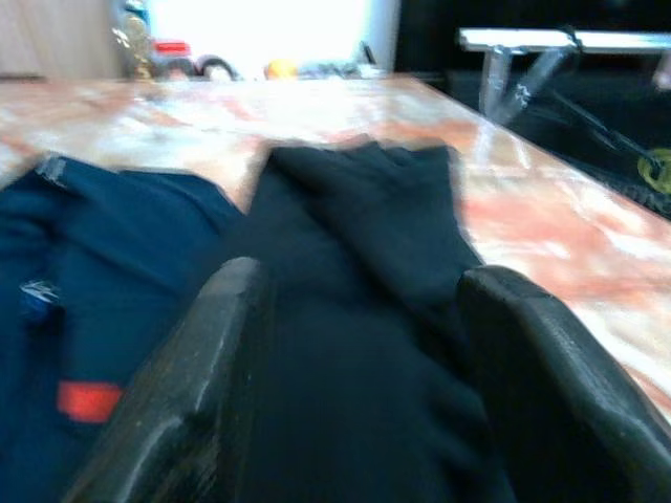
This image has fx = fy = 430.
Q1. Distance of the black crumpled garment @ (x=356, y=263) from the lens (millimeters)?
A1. 210 millimetres

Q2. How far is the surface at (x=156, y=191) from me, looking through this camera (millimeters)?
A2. 250 millimetres

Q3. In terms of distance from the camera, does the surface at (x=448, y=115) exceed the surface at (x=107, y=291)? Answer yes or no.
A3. yes

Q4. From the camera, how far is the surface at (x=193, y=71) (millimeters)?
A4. 1276 millimetres

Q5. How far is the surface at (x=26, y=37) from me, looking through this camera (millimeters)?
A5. 788 millimetres

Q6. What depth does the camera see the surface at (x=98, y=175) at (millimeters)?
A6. 227 millimetres

